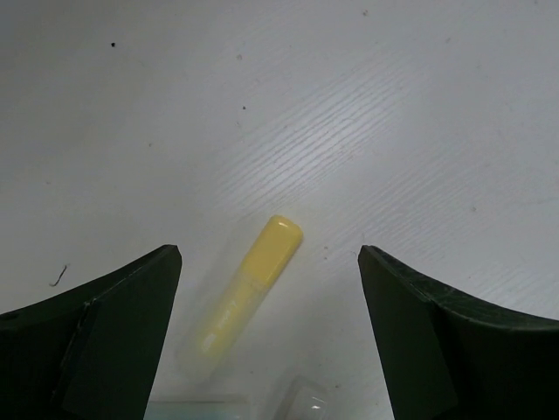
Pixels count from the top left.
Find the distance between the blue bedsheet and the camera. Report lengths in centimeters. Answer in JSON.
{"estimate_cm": null}
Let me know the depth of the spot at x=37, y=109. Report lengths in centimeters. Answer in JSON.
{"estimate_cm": 24}
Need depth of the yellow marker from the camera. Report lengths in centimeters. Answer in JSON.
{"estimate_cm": 21}
